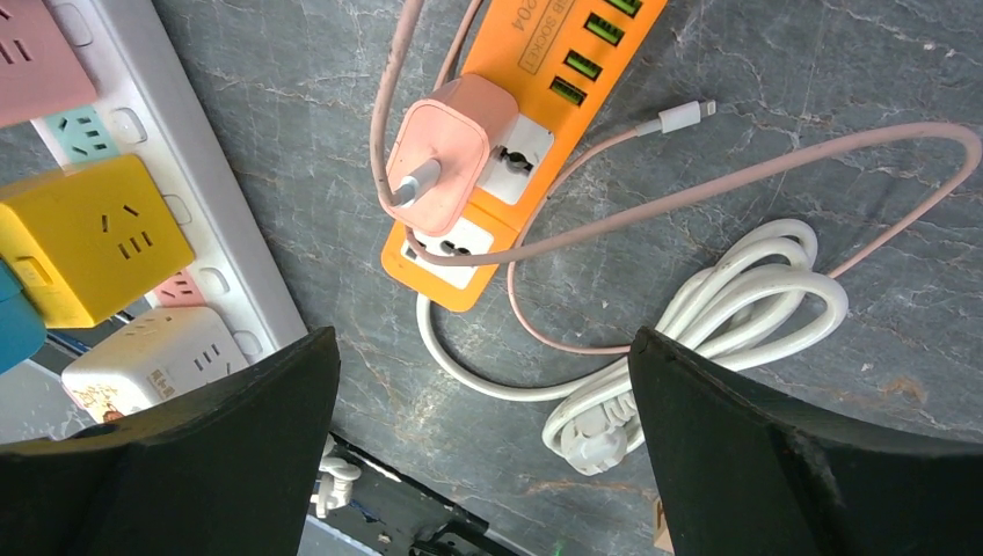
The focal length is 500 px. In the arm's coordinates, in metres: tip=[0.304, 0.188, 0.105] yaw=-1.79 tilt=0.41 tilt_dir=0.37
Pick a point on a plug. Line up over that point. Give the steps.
Plug: at (456, 127)
Spot straight below the gripper: (519, 250)
Offset right in the picture ≈ -0.013 m
Offset up in the picture ≈ 0.054 m
Picture right, in the arm's axes = (cos(yaw), sin(yaw)) = (cos(-1.79), sin(-1.79)) = (-0.217, -0.976)
Picture up, in the arm's axes = (-sin(yaw), cos(yaw)) = (0.976, -0.217)
Move = offset right × picture right + offset up × picture up = -0.013 × (-0.217, -0.976) + 0.054 × (0.976, -0.217) = (0.056, 0.001) m
Goal = tip + move = (0.304, 0.188) + (0.056, 0.001) = (0.360, 0.189) m
Length of the move = √(0.056² + 0.001²) = 0.056 m
Lined up to begin with (within 0.02 m)? 0.056 ≥ 0.02, so no
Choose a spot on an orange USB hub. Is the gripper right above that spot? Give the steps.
Orange USB hub: at (554, 49)
Spot straight below the gripper: (519, 250)
Offset right in the picture ≈ 0.009 m
Offset up in the picture ≈ 0.072 m
Picture right, in the arm's axes = (cos(yaw), sin(yaw)) = (cos(-1.79), sin(-1.79)) = (-0.217, -0.976)
Picture up, in the arm's axes = (-sin(yaw), cos(yaw)) = (0.976, -0.217)
Move = offset right × picture right + offset up × picture up = 0.009 × (-0.217, -0.976) + 0.072 × (0.976, -0.217) = (0.068, -0.024) m
Goal = tip + move = (0.304, 0.188) + (0.068, -0.024) = (0.372, 0.164) m
Length of the move = √(0.068² + (-0.024)²) = 0.072 m
Lined up (within 0.02 m)? 0.072 ≥ 0.02, so no
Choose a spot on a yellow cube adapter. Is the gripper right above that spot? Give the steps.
Yellow cube adapter: at (93, 246)
Spot straight below the gripper: (519, 250)
Offset right in the picture ≈ -0.175 m
Offset up in the picture ≈ -0.003 m
Picture right, in the arm's axes = (cos(yaw), sin(yaw)) = (cos(-1.79), sin(-1.79)) = (-0.217, -0.976)
Picture up, in the arm's axes = (-sin(yaw), cos(yaw)) = (0.976, -0.217)
Move = offset right × picture right + offset up × picture up = -0.175 × (-0.217, -0.976) + (-0.003) × (0.976, -0.217) = (0.035, 0.171) m
Goal = tip + move = (0.304, 0.188) + (0.035, 0.171) = (0.339, 0.359) m
Length of the move = √(0.035² + 0.171²) = 0.175 m
Lined up (within 0.02 m)? 0.175 ≥ 0.02, so no
